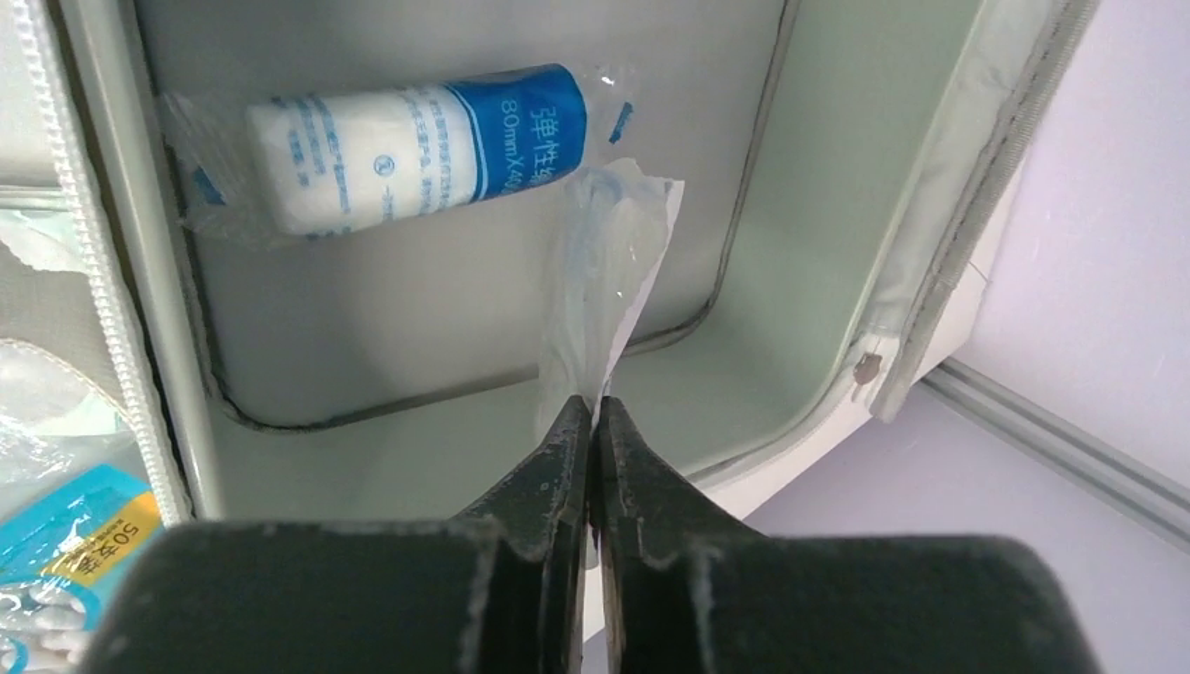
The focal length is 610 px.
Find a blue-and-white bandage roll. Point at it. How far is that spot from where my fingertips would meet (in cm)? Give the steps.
Where the fingertips would meet: pixel (592, 407), depth ~ 14.9 cm
Blue-and-white bandage roll: pixel (421, 142), depth ~ 14.1 cm
Ahead = object depth - fingertip depth = 14.1 - 14.9 = -0.8 cm
Right of the fingertips ~ -4.0 cm
Down from the fingertips ~ -6.3 cm
Straight-line distance = sqrt(ahead**2 + right**2 + down**2) = sqrt((-0.8)**2 + (-4.0)**2 + (-6.3)**2) = 7.5 cm
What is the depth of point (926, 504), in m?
0.504
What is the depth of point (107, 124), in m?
0.076
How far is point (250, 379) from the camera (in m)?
0.180
